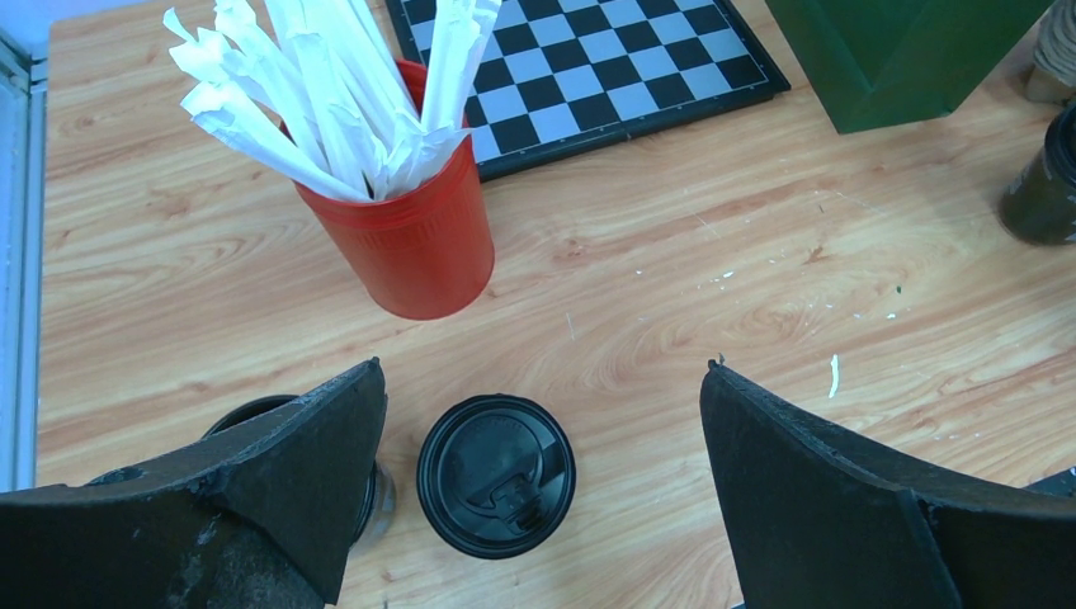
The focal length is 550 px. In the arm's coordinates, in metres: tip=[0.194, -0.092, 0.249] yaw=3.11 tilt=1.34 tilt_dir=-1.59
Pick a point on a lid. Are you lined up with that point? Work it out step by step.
Lid: pixel (495, 457)
Going straight down, the gripper lands at: (553, 479)
Error right in the picture: about -0.035 m
Error up in the picture: about 0.013 m
Picture right, in the arm's axes = (cos(yaw), sin(yaw)) = (cos(3.11), sin(3.11)) = (-1.000, 0.032)
Picture up, in the arm's axes = (-sin(yaw), cos(yaw)) = (-0.032, -1.000)
Move = error right * picture right + error up * picture up = -0.035 * (-1.000, 0.032) + 0.013 * (-0.032, -1.000) = (0.035, -0.014) m
Target = tip + move = (0.194, -0.092) + (0.035, -0.014) = (0.229, -0.106) m
Distance to move = sqrt(0.035^2 + (-0.014)^2) = 0.038 m
Lined up (within 0.02 m)? 0.038 >= 0.02, so no
